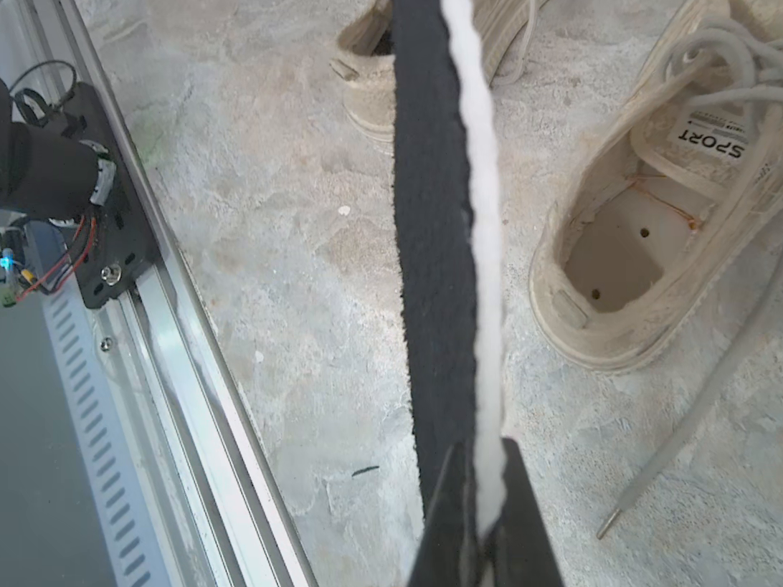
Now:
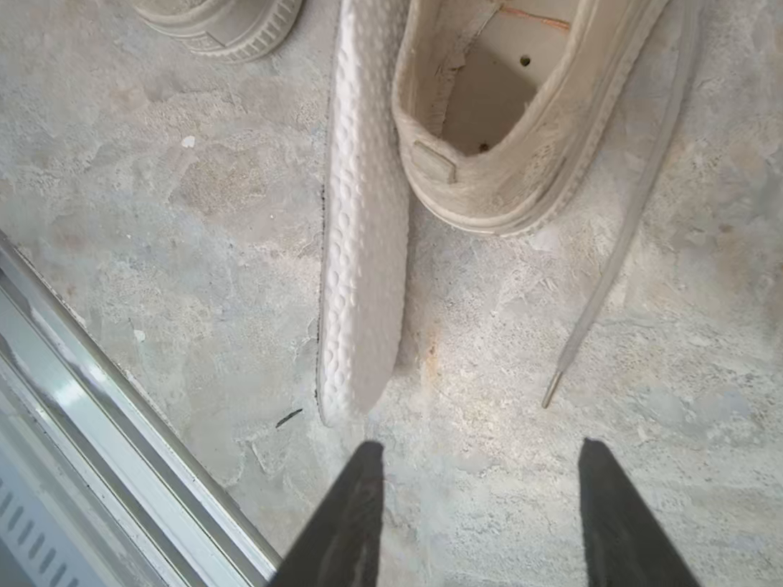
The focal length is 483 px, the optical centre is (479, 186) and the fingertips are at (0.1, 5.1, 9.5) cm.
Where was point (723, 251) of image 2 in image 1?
out of view
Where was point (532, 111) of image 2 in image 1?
[656, 289]
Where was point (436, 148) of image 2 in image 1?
[576, 300]
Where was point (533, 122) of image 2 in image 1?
[655, 298]
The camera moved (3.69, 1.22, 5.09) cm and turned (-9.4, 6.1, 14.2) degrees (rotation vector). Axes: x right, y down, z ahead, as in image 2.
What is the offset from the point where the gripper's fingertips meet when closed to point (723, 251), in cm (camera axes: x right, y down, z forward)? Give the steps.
Same point in image 1: out of view, so can't triangulate
Depth ≈ 21.1 cm
Right of the camera ≈ 10.7 cm
Down from the camera ≈ 2.6 cm
Offset = (right, down, depth) − fingertips = (10.7, 2.6, 21.1) − (0.1, 5.1, 9.5) = (10.6, -2.5, 11.6) cm
If I closed now, would that point be between the fingertips? no
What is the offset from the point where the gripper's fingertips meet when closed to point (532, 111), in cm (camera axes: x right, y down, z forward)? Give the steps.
Same point in image 1: (656, 289)
Lens distortion: small
Corrected for the turn = (656, 289) rotated by (9.4, -6.1, -14.2) degrees = (607, 169)
Parallax in x = 607 − 532 = 75 px
Pixels from centre = 607 − 479 = 128 px
Depth = (focal length × move right − pixels from centre × move ahead) / parallax = (483 × 3.69 − 128 × 5.09) / 75 = (1782.27 − 651.52) / 75 = 1130.75 / 75 = 15.1 cm
Right of the camera ≈ 1.7 cm
Down from the camera ≈ -2.2 cm
Offset = (right, down, depth) − fingertips = (1.7, -2.2, 15.1) − (0.1, 5.1, 9.5) = (1.6, -7.3, 5.6) cm
If I closed now, would that point be between the fingertips? no
